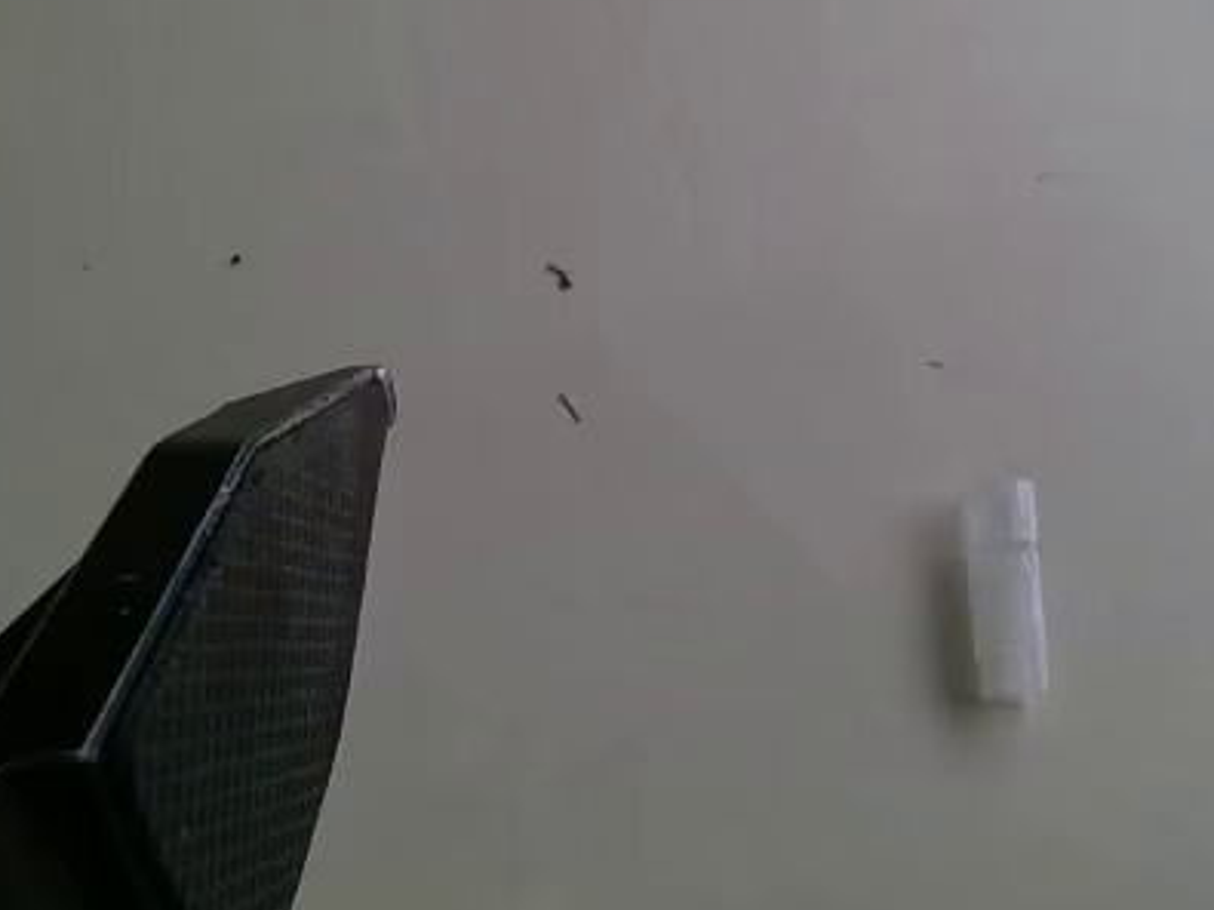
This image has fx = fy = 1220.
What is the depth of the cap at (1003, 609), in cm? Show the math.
True size ~ 3.2 cm
Edge pixels: (996, 487), (1009, 702)
Apparent size = sqrt((1009 - 996)**2 + (702 - 487)**2) = 215 px
Depth = focal length * true size / apparent size = 1220 * 3.2 / 215 = 18.2 cm
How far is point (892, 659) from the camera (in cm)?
16.9
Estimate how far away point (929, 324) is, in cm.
19.6
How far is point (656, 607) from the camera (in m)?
0.167
